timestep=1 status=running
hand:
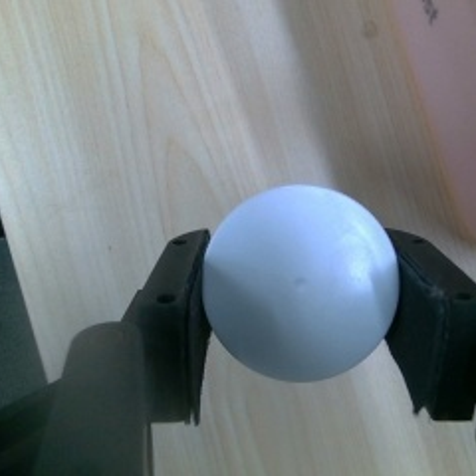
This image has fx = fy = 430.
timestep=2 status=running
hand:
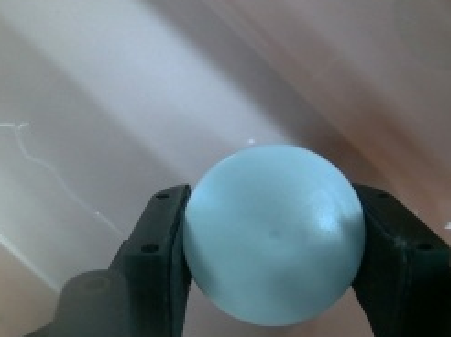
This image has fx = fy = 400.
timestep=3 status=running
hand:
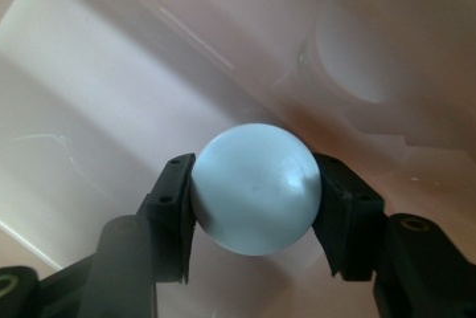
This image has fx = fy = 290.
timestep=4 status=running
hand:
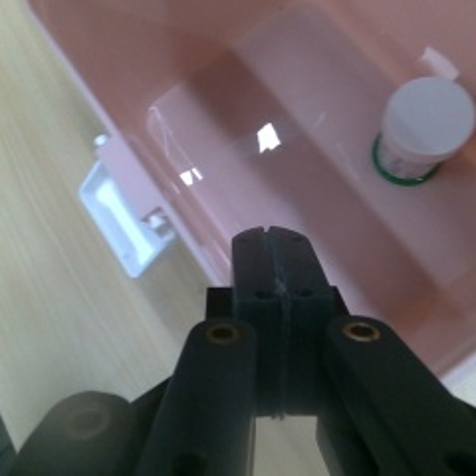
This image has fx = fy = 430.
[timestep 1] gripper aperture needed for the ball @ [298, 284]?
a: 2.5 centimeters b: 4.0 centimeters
b: 4.0 centimeters
